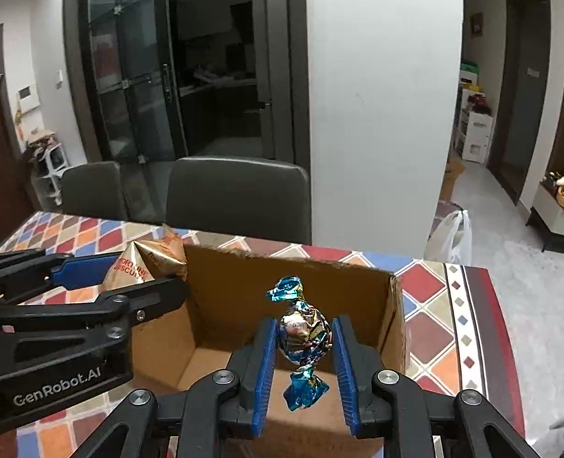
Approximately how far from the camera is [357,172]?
3.925ft

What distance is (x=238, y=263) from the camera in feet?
0.89

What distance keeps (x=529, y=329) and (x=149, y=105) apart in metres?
2.40

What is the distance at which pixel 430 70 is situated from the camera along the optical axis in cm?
84.4

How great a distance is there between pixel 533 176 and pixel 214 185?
7.877 ft

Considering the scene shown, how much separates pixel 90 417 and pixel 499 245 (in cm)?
214.6

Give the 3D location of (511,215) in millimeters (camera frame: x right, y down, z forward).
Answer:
(1893, -150, 1772)

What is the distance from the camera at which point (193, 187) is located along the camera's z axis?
0.64 meters

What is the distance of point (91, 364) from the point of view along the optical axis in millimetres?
64

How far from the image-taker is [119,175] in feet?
2.40

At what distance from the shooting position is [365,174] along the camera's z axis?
1189mm

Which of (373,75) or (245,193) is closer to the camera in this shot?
(245,193)

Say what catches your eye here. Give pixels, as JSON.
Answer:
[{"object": "open cardboard box", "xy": [386, 335]}]

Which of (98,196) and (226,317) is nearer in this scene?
(226,317)

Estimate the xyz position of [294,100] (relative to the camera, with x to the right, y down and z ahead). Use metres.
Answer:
(0.045, -0.532, 1.087)

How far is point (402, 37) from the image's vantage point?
805 mm

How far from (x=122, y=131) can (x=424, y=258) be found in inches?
78.09

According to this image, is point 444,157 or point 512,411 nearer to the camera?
point 512,411
